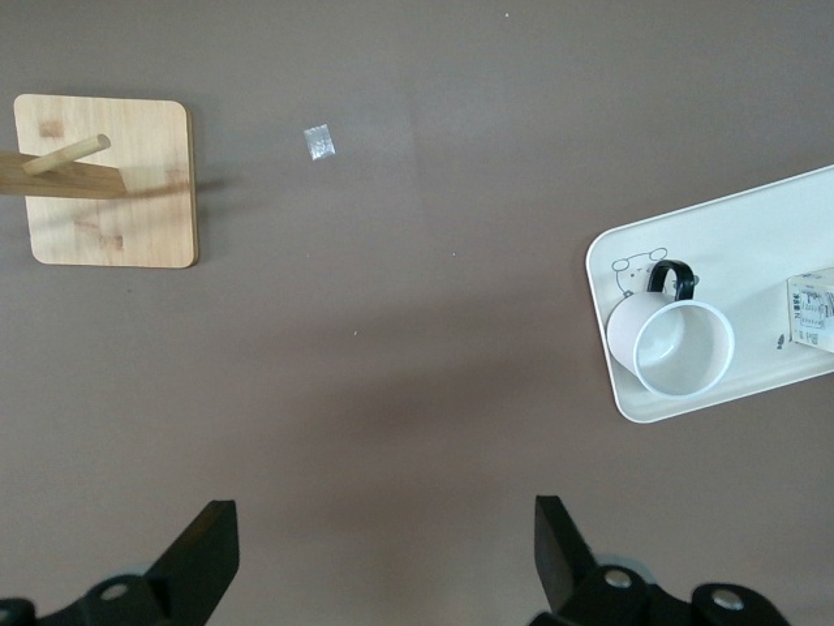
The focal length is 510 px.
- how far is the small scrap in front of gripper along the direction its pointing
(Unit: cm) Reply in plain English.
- Only counting the approach direction, the small scrap is forward of the fingertip plane by 34.8 cm.
